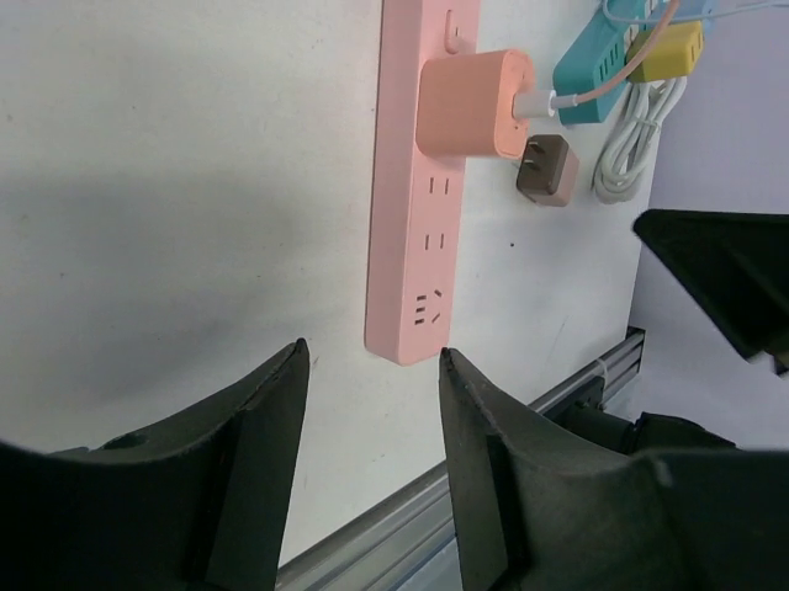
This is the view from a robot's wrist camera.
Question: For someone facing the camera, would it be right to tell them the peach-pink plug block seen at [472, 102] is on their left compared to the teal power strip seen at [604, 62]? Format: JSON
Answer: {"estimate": "no"}

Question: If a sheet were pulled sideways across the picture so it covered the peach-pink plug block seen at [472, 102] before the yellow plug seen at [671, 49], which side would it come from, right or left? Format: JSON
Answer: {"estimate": "left"}

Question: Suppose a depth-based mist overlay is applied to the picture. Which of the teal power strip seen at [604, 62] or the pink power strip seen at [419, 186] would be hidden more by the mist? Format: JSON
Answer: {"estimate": "the teal power strip"}

